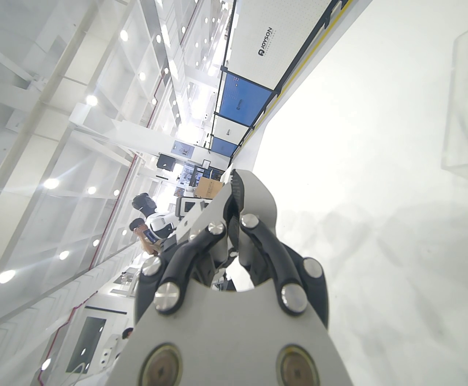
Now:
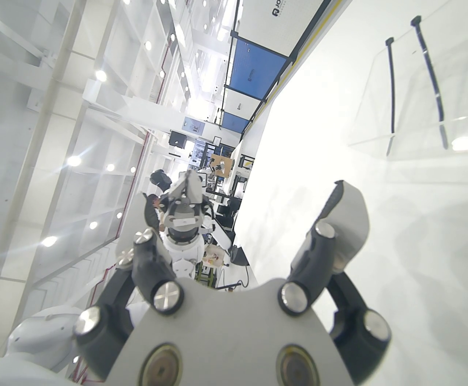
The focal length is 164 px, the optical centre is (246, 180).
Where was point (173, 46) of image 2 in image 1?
[166, 78]
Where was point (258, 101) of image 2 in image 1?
[246, 128]
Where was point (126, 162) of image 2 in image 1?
[109, 184]
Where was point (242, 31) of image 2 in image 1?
[231, 67]
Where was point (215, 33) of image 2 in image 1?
[205, 69]
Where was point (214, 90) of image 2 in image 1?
[203, 117]
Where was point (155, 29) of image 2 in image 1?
[150, 62]
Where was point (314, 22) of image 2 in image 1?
[296, 61]
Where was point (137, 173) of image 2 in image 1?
[121, 196]
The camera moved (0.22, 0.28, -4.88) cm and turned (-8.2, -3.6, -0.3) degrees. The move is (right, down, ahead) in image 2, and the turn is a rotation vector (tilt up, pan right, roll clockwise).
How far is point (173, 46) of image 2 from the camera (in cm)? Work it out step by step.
Same point in image 1: (166, 78)
Lens distortion: small
Without the rotation = (166, 78) rotated by (8.2, 3.6, 0.3) degrees = (171, 45)
Shift in x = 171 - 173 = -2 px, too small to triangulate
Depth ≈ 421.3 cm
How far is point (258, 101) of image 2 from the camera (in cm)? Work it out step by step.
Same point in image 1: (246, 128)
Lens distortion: small
Without the rotation = (246, 128) rotated by (8.2, 3.6, 0.3) degrees = (257, 101)
Shift in x = 257 - 258 = -1 px, too small to triangulate
Depth ≈ 356.3 cm
